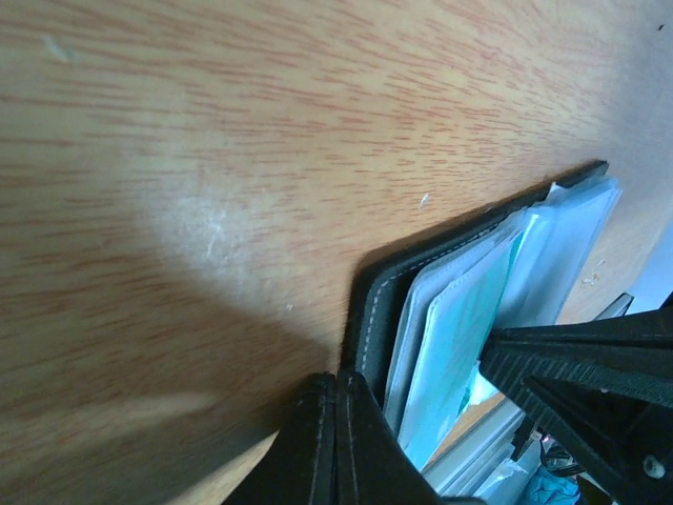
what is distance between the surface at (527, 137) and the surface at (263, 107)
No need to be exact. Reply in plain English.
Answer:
Somewhere around 4 inches.
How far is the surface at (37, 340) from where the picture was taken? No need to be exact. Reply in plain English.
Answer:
The camera is 2 inches from the surface at (37, 340).
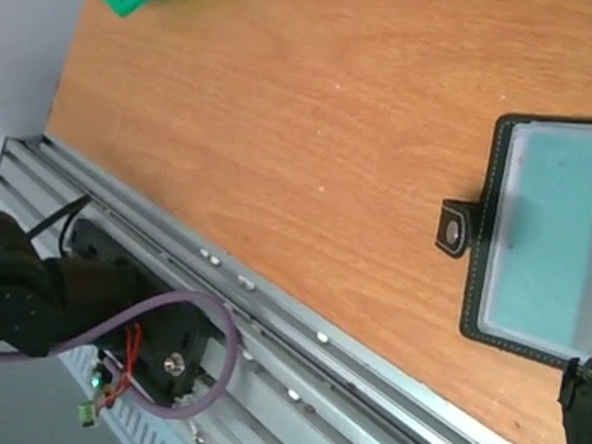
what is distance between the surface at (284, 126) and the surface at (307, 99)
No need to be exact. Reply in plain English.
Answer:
Somewhere around 1 inch.
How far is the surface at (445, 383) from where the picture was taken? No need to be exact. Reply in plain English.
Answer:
The camera is 13 inches from the surface at (445, 383).
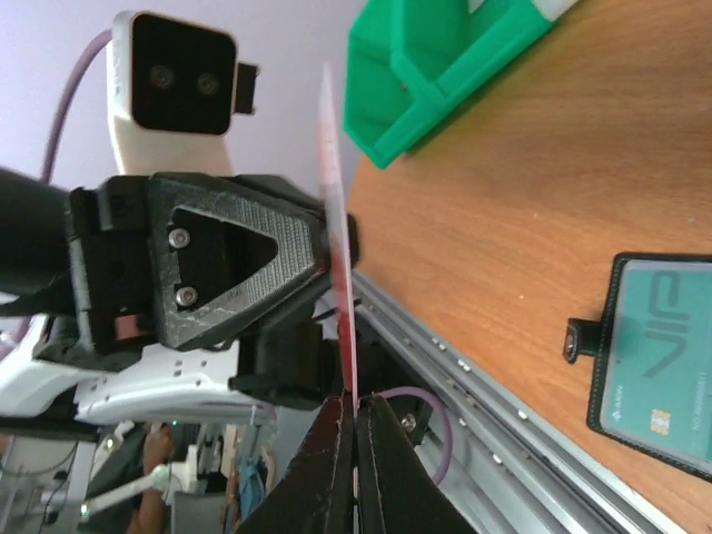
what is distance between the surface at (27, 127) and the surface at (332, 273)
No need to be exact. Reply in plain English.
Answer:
Somewhere around 24 inches.
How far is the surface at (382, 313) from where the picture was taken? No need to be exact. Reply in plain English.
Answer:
The camera is 20 inches from the surface at (382, 313).
